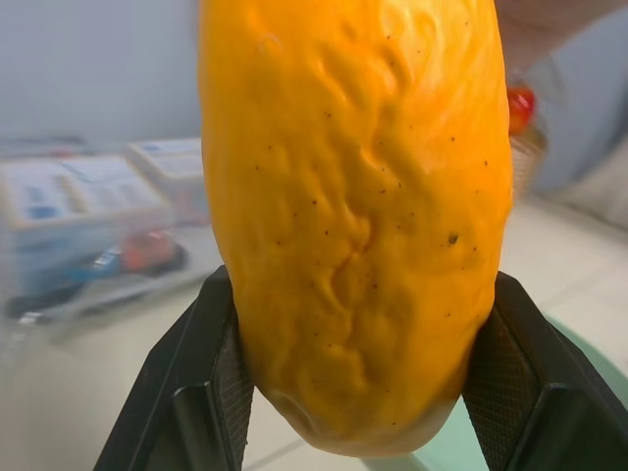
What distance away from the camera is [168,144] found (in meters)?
0.403

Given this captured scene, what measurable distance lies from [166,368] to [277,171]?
0.036 metres

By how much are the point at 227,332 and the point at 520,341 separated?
1.86 inches

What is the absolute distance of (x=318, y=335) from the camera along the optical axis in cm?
6.0

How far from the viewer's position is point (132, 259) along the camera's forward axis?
290 millimetres

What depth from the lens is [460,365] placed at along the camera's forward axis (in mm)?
68

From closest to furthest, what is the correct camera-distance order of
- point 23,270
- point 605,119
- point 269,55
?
point 269,55
point 23,270
point 605,119

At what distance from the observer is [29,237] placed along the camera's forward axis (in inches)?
9.97

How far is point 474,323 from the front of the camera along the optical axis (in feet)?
0.218

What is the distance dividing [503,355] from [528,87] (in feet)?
1.893

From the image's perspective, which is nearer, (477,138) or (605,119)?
(477,138)

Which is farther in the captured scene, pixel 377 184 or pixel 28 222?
pixel 28 222

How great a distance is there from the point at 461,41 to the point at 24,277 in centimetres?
29.4

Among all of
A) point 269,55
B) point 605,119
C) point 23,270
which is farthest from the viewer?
point 605,119

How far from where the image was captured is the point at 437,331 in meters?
0.061

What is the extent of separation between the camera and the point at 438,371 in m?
0.064

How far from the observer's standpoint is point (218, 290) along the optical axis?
0.237 ft

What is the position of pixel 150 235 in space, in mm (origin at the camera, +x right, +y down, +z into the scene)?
(-125, -2, 297)

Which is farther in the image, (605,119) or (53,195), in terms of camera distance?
(605,119)

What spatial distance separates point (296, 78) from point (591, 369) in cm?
6.3

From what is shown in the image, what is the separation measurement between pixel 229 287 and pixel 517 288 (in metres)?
0.055

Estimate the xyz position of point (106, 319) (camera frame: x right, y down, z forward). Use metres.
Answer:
(-0.145, 0.057, 0.268)

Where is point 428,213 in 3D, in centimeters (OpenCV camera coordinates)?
(1.6, -0.3, 5.6)
